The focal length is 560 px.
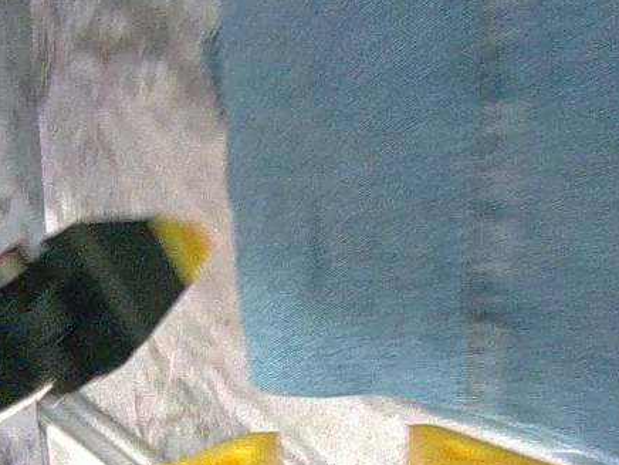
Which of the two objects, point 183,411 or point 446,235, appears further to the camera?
point 183,411

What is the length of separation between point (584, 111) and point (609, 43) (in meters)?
0.024

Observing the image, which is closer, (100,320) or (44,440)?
(100,320)

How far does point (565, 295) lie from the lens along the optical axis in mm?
198

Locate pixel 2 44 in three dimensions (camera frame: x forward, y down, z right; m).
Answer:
(0.539, -0.177, -0.290)

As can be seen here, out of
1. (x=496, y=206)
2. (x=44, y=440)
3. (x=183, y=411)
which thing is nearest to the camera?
(x=496, y=206)

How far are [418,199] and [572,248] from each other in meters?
0.059

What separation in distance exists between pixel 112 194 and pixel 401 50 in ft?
1.071

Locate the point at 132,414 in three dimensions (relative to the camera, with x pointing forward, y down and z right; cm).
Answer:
(51.7, 16.9, -16.3)

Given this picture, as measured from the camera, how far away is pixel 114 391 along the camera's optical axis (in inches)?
20.90

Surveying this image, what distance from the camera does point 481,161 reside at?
0.668 ft

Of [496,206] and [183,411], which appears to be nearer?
[496,206]

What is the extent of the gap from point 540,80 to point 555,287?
0.247ft

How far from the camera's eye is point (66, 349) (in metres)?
0.239

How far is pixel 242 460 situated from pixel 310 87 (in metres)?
0.169

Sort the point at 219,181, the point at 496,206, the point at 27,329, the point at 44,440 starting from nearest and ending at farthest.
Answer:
the point at 496,206 → the point at 27,329 → the point at 219,181 → the point at 44,440

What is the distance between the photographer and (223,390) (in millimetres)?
419

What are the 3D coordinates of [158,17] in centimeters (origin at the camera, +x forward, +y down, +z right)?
(38.7, -14.7, -10.3)

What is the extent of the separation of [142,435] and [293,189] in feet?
1.237

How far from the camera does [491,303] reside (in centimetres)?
20.9

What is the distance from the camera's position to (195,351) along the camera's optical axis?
434 millimetres

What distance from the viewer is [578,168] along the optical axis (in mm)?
192

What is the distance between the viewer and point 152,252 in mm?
254
